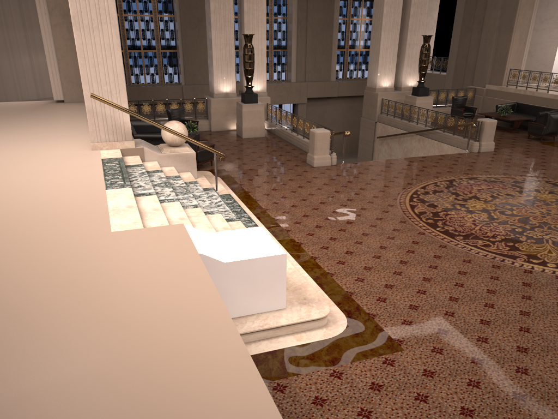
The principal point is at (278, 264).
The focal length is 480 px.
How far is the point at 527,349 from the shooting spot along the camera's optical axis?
4907mm

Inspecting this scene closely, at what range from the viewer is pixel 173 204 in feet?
22.1

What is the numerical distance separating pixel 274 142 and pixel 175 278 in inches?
407

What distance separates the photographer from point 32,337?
3.35m

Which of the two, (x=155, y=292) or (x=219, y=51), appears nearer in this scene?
(x=155, y=292)

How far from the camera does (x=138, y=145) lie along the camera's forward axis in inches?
347

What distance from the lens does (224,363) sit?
311 centimetres

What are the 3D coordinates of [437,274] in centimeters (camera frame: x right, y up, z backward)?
(211, -13, -639)

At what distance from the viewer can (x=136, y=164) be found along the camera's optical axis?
8174 millimetres

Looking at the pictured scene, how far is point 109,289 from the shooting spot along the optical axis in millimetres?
3970

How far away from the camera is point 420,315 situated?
18.0 ft

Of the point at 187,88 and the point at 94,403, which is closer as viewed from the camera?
the point at 94,403

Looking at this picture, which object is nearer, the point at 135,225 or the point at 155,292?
the point at 155,292

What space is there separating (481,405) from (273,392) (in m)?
1.82

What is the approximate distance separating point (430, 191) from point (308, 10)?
1533cm

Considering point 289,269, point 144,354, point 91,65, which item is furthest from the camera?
point 91,65

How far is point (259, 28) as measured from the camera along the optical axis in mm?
14654

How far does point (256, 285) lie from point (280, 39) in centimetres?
2008

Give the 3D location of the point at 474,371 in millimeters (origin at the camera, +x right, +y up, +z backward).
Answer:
(1863, -1020, -4578)

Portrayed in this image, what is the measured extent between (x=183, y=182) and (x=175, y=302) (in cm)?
469

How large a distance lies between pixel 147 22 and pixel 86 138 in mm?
13159

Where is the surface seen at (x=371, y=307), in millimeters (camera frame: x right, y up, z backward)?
(1086, -505, -5612)

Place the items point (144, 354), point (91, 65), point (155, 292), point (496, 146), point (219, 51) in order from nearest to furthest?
point (144, 354), point (155, 292), point (91, 65), point (496, 146), point (219, 51)
